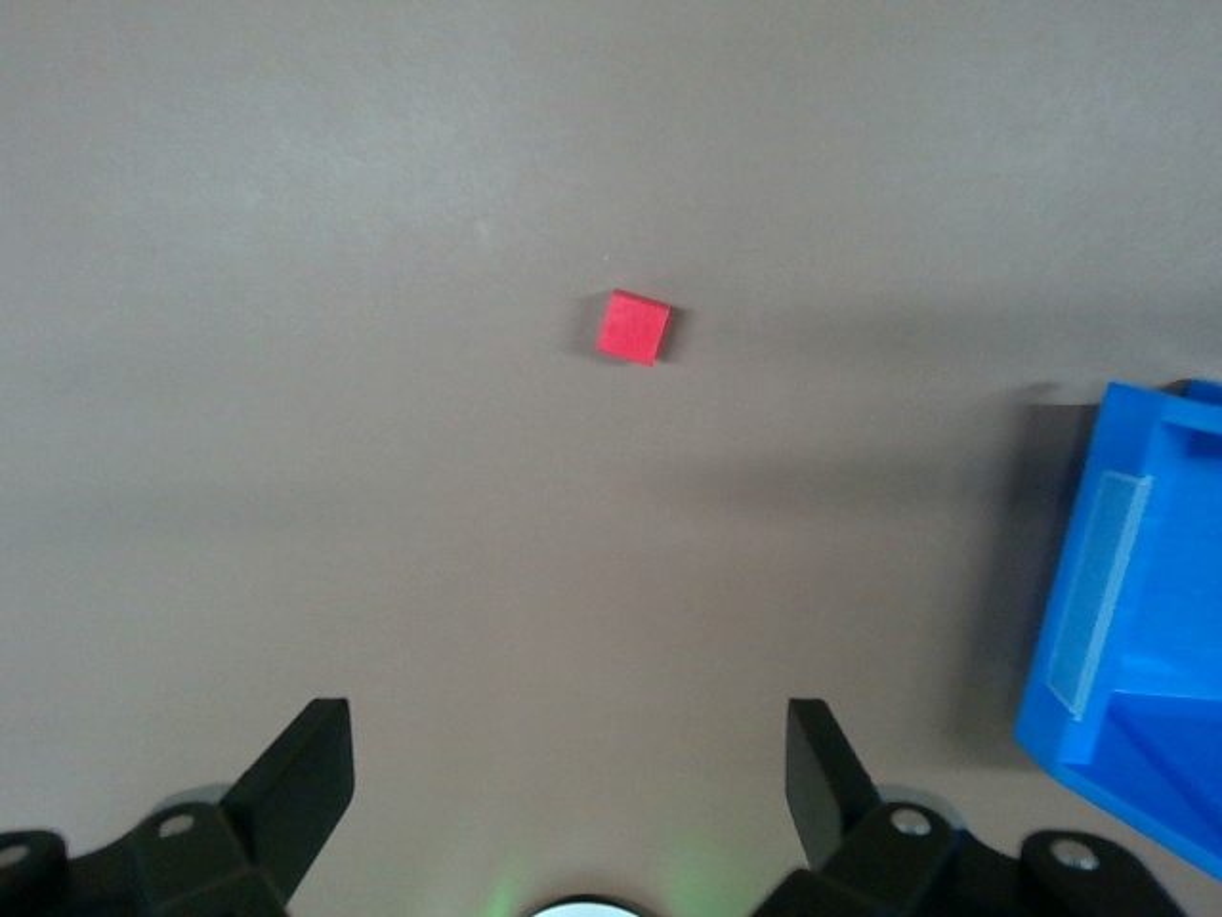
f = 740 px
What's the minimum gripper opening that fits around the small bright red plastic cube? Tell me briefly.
Something like 35 millimeters.
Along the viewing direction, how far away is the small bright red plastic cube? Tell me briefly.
Roughly 443 millimeters.
